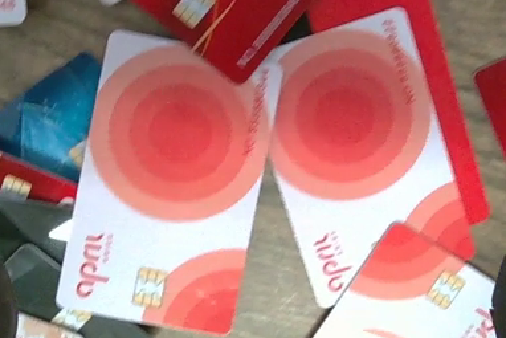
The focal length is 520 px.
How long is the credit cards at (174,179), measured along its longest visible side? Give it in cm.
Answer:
Looks like 8.3 cm.
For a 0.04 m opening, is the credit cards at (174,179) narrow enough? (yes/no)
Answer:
no
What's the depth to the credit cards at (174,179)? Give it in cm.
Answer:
16.0 cm or so.
